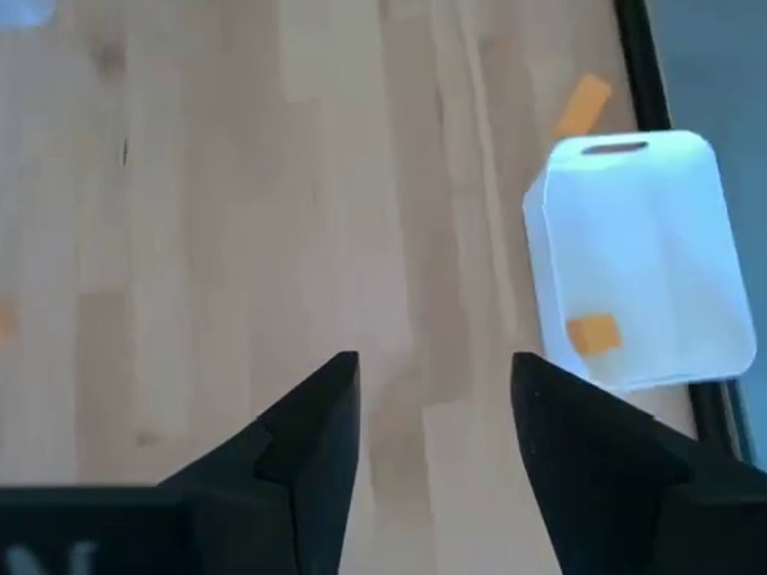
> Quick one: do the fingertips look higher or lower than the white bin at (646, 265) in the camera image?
Lower.
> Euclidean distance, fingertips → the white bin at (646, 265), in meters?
0.445 m.
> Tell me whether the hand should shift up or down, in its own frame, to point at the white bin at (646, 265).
Down.
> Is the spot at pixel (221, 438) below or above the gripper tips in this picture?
Below.
